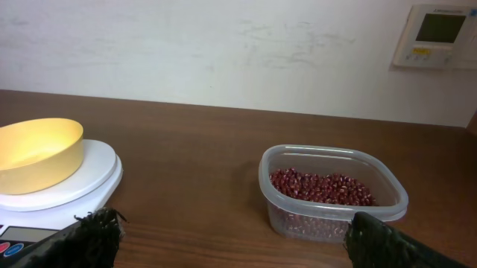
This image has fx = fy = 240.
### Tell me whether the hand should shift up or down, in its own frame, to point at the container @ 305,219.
In the tool frame, pointing straight at the container @ 305,219 requires the gripper to move down.

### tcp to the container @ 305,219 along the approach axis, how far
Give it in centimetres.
12.8 cm along the approach axis.

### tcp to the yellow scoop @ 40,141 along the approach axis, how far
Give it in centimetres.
22.8 cm along the approach axis.

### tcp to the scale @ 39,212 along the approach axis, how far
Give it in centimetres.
13.7 cm along the approach axis.

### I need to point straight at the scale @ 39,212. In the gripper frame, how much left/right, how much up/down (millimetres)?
To line the gripper up with the scale @ 39,212 in its own frame, it should move 225 mm to the left and 124 mm down.

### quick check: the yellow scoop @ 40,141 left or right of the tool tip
Easy: left.

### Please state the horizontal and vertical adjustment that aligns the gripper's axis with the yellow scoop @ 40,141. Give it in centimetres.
Move the gripper 27.7 cm to the left and 8.0 cm down.

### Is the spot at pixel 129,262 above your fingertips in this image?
No.

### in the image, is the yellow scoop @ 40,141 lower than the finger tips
No.

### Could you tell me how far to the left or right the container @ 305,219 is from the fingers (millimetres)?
75 mm to the right.

